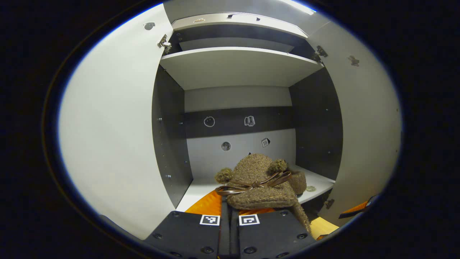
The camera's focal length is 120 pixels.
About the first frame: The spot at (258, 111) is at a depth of 47 centimeters.
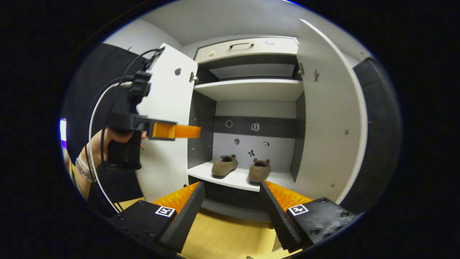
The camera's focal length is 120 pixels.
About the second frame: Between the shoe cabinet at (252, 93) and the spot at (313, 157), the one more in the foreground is the spot at (313, 157).
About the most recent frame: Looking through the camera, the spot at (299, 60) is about 31 centimeters away.
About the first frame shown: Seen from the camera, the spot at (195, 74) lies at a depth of 32 centimeters.
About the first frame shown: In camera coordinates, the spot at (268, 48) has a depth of 35 centimeters.
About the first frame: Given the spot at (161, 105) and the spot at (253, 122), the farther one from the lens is the spot at (253, 122).
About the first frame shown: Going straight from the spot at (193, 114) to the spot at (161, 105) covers 20 centimeters.
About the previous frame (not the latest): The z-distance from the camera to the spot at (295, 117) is 47 centimeters.
